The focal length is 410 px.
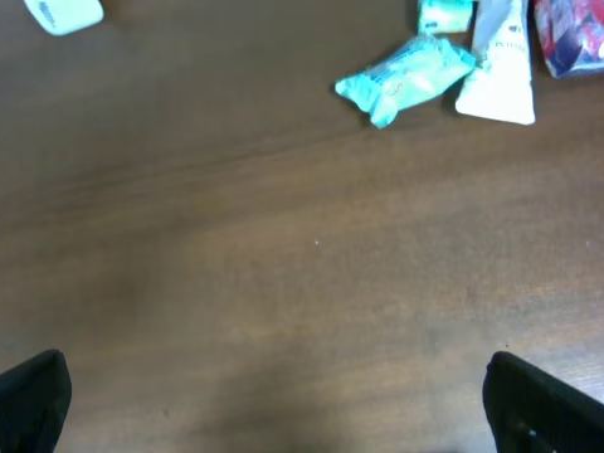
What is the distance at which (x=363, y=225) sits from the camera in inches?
16.03

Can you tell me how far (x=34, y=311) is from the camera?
16.60 inches

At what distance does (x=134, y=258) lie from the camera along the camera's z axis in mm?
427

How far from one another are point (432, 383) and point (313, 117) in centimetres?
28.9

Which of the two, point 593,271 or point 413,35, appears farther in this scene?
point 413,35

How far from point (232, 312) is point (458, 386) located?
8.26 inches

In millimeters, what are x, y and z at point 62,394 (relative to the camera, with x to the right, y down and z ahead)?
(-56, 39, 90)

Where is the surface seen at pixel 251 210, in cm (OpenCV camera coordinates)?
(-5.4, -1.7, 42.8)

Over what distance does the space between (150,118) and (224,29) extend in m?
0.15

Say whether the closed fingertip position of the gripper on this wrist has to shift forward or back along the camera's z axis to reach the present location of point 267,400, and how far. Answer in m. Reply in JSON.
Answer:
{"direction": "forward", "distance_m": 0.270}

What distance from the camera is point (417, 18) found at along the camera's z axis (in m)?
0.48

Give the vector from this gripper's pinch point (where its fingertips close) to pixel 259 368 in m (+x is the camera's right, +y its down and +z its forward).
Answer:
(-0.032, 0.096, 0.280)

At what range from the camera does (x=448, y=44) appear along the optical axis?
1.396 feet

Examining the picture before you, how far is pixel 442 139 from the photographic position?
0.43 meters

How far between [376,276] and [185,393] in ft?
0.69

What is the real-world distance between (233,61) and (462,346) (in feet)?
1.32

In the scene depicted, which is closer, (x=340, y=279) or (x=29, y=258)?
(x=340, y=279)

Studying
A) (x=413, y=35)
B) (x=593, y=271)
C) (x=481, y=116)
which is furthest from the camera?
(x=413, y=35)

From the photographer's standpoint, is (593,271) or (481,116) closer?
(593,271)

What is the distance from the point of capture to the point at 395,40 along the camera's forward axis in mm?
474

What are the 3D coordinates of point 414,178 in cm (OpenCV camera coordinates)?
(11.1, -4.8, 41.7)

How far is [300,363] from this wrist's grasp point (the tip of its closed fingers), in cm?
29.2

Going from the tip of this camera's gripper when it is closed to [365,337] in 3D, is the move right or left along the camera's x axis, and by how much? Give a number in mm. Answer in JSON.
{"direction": "right", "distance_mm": 64}

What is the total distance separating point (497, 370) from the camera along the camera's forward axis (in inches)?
3.65

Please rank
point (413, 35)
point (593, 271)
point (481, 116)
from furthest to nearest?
point (413, 35) → point (481, 116) → point (593, 271)

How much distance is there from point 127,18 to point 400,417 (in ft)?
1.94

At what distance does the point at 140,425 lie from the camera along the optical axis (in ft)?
1.22
